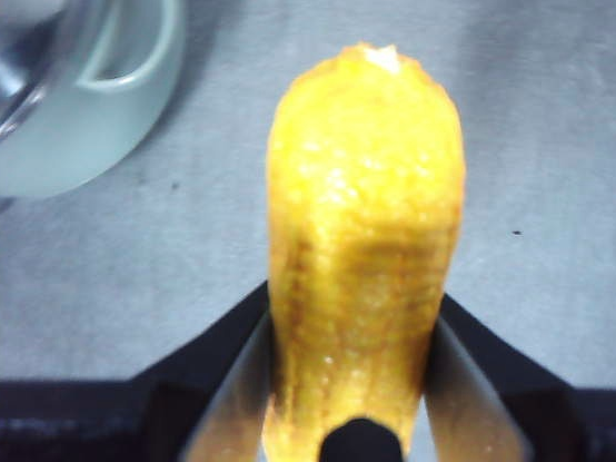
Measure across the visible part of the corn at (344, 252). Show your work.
Physical size ≈ 3.6 cm
Edges: (270, 251), (450, 254)
Size in the image = √((450 - 270)² + (254 - 251)²) = 180 px
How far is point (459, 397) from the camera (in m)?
0.100
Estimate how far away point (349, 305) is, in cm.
9.3
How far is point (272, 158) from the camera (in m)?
0.097
